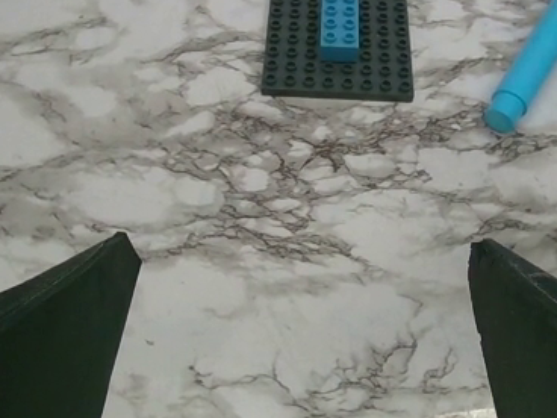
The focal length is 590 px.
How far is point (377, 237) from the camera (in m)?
0.434
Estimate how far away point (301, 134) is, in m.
0.480
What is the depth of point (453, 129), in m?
0.490
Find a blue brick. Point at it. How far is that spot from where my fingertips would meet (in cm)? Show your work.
Where the fingertips would meet: at (299, 251), depth ≈ 14.9 cm
Blue brick: at (341, 23), depth ≈ 50.6 cm
Ahead = object depth − fingertip depth = 50.6 − 14.9 = 35.7 cm
Right of the fingertips ≈ 2.0 cm
Down from the fingertips ≈ -14.9 cm
Total distance = √(ahead² + right² + down²) = √(35.7² + 2.0² + (-14.9)²) = 38.7 cm
